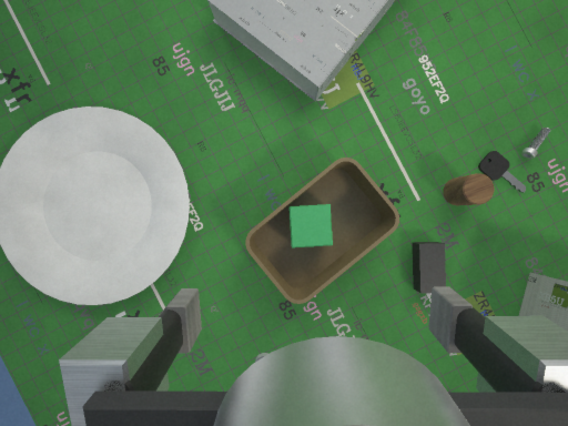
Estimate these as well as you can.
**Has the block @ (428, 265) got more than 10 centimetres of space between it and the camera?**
yes

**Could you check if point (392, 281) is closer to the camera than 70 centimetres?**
yes

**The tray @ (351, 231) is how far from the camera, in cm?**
approx. 30.2 centimetres

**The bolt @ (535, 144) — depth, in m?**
approx. 0.293 metres

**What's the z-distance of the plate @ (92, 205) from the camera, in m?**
approx. 0.305 metres

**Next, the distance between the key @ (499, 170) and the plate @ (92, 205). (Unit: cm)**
approx. 43.7 centimetres

